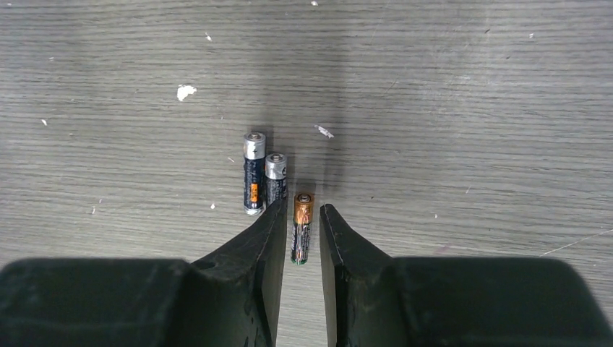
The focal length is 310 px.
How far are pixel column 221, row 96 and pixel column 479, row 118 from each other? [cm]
11.1 centimeters

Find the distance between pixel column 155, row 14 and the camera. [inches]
4.9 inches

